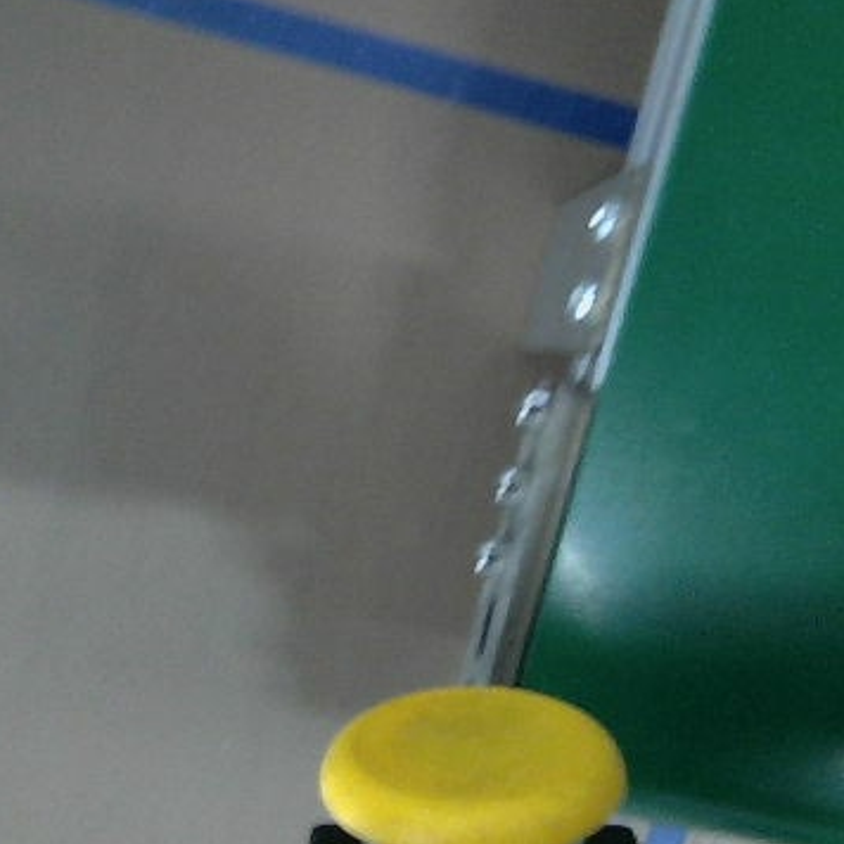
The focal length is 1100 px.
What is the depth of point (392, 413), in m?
0.27
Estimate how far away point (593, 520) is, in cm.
20.1
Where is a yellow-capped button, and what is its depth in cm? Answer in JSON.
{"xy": [472, 781], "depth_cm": 14.3}
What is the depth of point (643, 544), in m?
0.20
